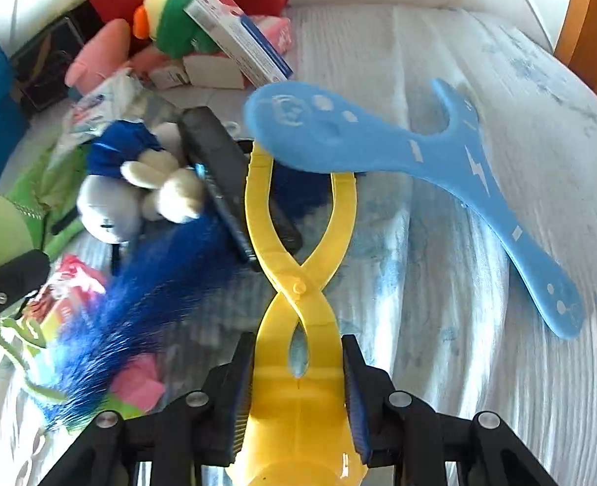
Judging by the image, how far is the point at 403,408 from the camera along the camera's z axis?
0.07 meters

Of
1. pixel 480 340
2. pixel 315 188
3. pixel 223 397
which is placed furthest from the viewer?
pixel 315 188

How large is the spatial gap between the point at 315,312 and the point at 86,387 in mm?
150

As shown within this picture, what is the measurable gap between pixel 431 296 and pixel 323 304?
92 mm

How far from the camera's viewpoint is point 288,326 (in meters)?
0.12

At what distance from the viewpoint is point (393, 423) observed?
0.07 metres

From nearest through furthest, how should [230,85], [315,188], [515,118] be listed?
[315,188] < [515,118] < [230,85]

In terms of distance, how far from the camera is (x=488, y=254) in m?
0.18

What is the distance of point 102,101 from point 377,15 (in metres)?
0.42

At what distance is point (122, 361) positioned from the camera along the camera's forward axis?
0.483ft

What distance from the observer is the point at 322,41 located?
13.38 inches

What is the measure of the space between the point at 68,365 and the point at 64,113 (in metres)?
0.51

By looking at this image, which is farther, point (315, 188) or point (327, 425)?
point (315, 188)

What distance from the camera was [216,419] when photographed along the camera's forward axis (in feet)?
0.23

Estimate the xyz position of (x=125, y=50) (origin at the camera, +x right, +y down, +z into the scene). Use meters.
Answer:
(-0.235, -0.271, 0.303)

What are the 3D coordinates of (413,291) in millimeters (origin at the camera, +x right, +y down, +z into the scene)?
(71, 29, 176)

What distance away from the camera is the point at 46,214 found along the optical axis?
0.833 feet

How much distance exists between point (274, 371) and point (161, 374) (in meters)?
0.12

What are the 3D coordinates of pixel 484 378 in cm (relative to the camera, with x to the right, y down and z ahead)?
(11.4, 8.0, 14.5)

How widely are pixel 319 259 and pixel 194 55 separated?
29.5 cm

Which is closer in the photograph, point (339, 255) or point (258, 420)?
point (258, 420)

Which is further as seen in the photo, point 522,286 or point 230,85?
point 230,85

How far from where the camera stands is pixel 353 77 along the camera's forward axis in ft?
0.94
